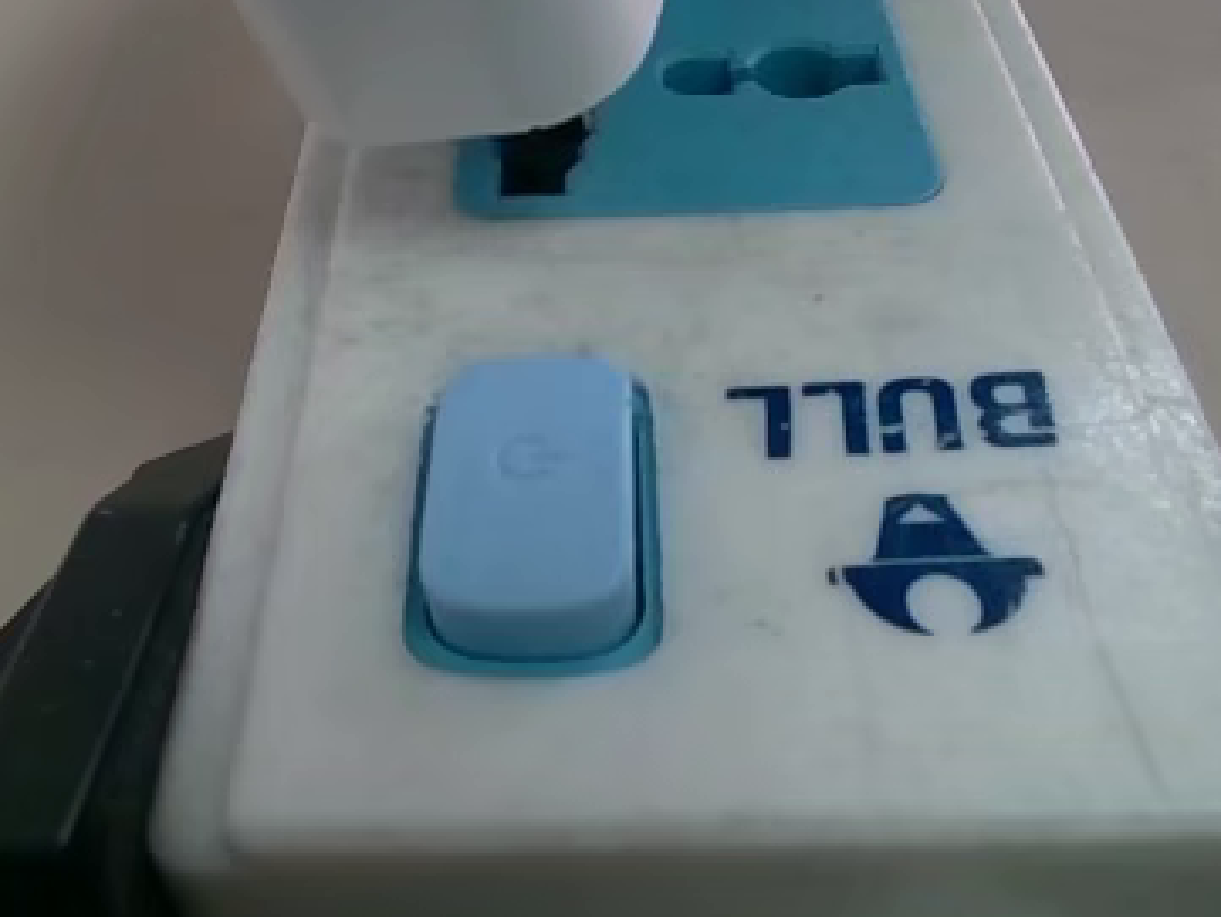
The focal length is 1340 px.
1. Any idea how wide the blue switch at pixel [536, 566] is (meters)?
Roughly 0.012 metres.
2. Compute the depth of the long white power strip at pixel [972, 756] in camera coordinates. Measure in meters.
It's 0.061 metres away.
